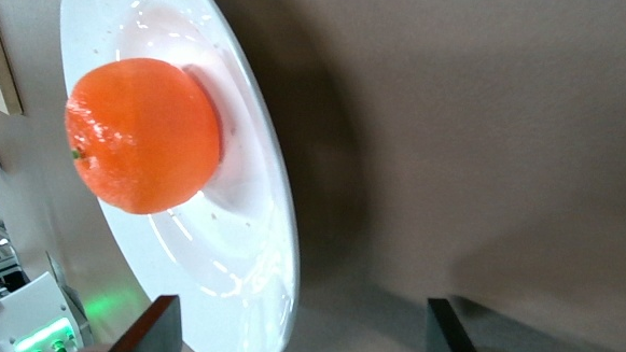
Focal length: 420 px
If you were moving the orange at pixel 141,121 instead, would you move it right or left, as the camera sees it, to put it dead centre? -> right
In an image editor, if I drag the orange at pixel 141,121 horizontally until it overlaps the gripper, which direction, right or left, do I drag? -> right
